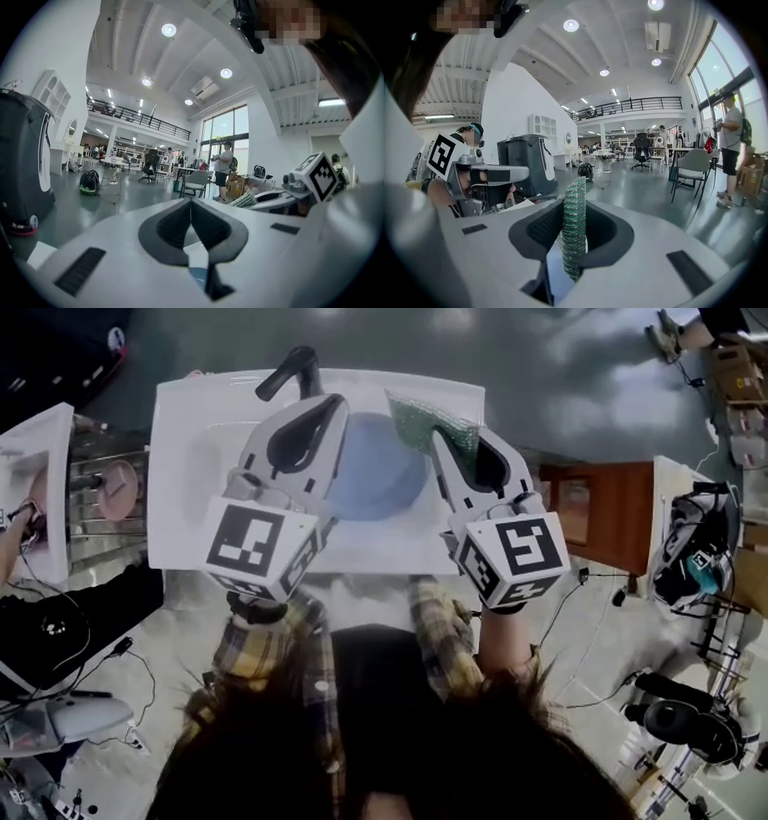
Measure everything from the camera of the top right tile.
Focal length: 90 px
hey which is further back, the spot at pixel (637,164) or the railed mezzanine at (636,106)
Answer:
railed mezzanine at (636,106)
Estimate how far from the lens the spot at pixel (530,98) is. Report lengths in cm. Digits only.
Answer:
236.6
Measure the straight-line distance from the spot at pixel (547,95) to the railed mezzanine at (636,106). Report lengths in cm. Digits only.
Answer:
509.4
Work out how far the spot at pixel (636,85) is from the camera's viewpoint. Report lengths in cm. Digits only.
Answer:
421.5
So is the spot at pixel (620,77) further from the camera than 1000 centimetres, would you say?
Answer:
no
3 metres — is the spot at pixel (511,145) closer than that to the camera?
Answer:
yes
